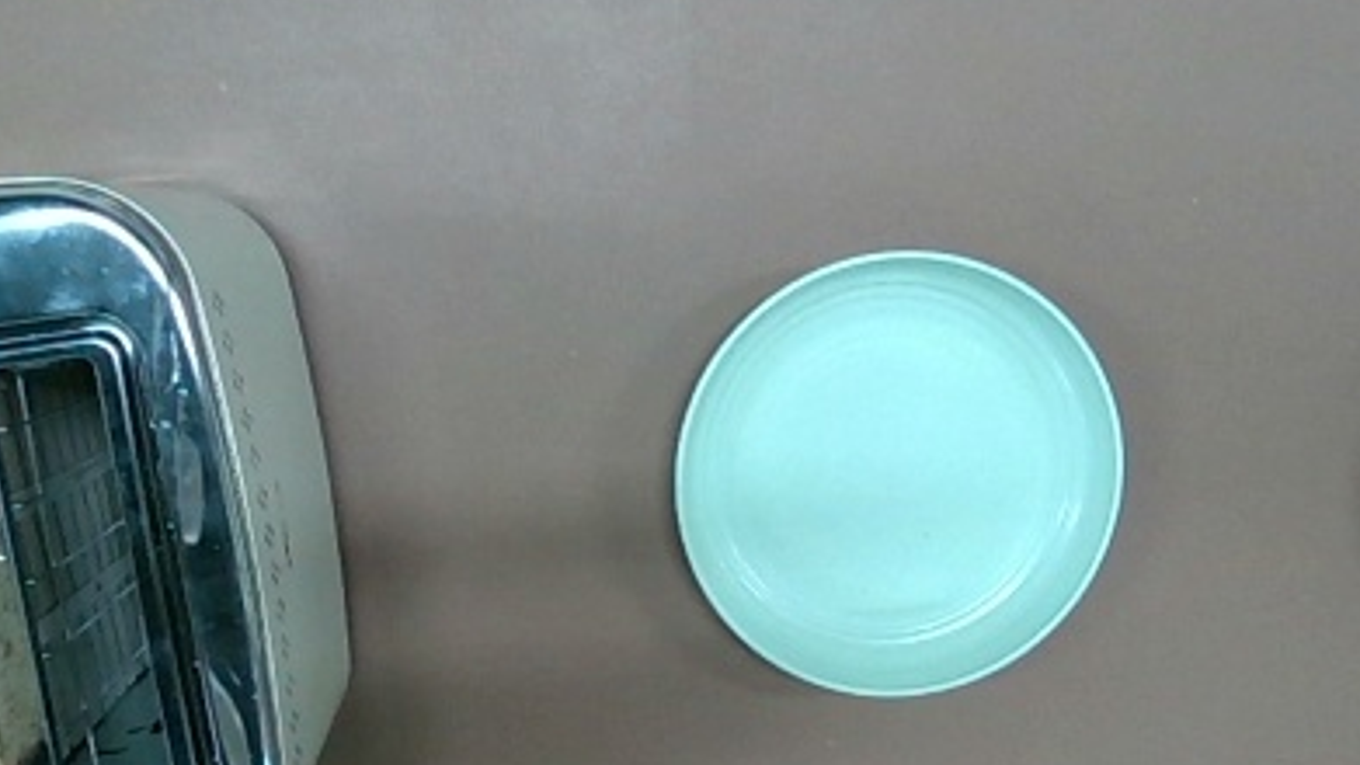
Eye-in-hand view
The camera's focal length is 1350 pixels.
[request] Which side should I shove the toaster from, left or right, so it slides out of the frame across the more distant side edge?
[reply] left
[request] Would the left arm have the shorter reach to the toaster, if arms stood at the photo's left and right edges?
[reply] yes
